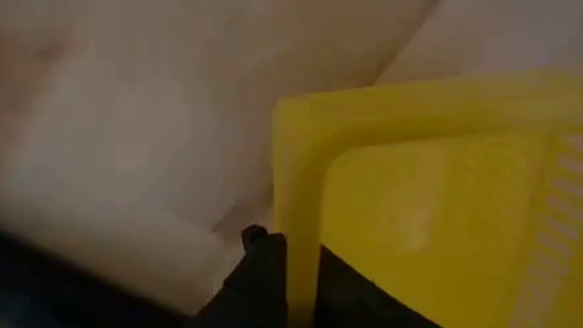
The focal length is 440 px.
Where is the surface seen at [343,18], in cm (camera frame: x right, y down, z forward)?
(1.7, -4.7, 14.6)

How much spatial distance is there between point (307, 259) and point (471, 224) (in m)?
0.107

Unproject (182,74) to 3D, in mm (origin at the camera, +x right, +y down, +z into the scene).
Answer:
(-37, -30, 145)

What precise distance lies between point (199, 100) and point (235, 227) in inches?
2.13

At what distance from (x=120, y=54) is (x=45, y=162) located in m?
0.050

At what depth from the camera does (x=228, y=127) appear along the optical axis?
15.6 cm

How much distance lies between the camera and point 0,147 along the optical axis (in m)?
0.145

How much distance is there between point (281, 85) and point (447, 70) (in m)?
0.059

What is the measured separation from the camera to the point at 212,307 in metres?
0.065

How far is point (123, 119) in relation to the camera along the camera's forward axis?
148 mm

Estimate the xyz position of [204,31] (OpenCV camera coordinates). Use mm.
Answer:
(-28, -43, 140)

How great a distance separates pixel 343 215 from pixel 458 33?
0.073 meters

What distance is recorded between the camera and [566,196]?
16.7cm

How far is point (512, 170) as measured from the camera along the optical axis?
6.44 inches

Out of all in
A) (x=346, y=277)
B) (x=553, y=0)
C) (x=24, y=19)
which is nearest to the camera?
(x=346, y=277)

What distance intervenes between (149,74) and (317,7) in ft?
0.195

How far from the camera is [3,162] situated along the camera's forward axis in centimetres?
14.7

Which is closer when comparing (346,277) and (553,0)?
(346,277)

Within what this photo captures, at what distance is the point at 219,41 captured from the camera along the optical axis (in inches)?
5.61

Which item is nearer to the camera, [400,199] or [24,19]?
[24,19]

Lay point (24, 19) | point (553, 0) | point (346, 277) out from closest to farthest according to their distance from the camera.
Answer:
point (346, 277), point (24, 19), point (553, 0)

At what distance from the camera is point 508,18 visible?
6.10 inches
